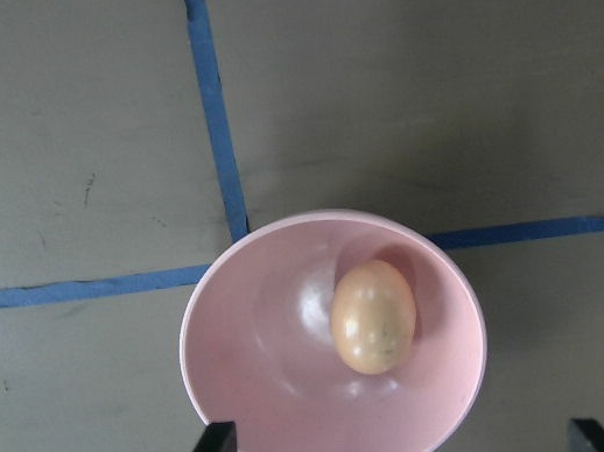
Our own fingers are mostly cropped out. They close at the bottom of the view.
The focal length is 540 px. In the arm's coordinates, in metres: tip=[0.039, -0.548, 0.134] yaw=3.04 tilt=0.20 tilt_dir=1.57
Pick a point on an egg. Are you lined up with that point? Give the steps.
Egg: at (372, 311)
Going straight down, the gripper lands at: (378, 299)
Gap right in the image ≈ -0.002 m
Gap up in the image ≈ -0.005 m
Image right, in the arm's axes = (cos(yaw), sin(yaw)) = (cos(3.04), sin(3.04)) = (-0.995, 0.101)
Image up, in the arm's axes = (-sin(yaw), cos(yaw)) = (-0.101, -0.995)
Move = gap right · image right + gap up · image up = -0.002 · (-0.995, 0.101) + (-0.005) · (-0.101, -0.995) = (0.002, 0.005) m
Target = tip + move = (0.039, -0.548) + (0.002, 0.005) = (0.041, -0.543) m
Distance to move = √(0.002² + 0.005²) = 0.005 m
Lined up (within 0.02 m)? 0.005 < 0.02, so yes
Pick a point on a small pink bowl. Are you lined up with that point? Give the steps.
Small pink bowl: at (318, 422)
Going straight down, the gripper lands at: (378, 299)
Gap right in the image ≈ -0.030 m
Gap up in the image ≈ -0.067 m
Image right, in the arm's axes = (cos(yaw), sin(yaw)) = (cos(3.04), sin(3.04)) = (-0.995, 0.101)
Image up, in the arm's axes = (-sin(yaw), cos(yaw)) = (-0.101, -0.995)
Move = gap right · image right + gap up · image up = -0.030 · (-0.995, 0.101) + (-0.067) · (-0.101, -0.995) = (0.037, 0.064) m
Target = tip + move = (0.039, -0.548) + (0.037, 0.064) = (0.076, -0.484) m
Distance to move = √(0.037² + 0.064²) = 0.074 m
Lined up (within 0.02 m)? 0.074 ≥ 0.02, so no
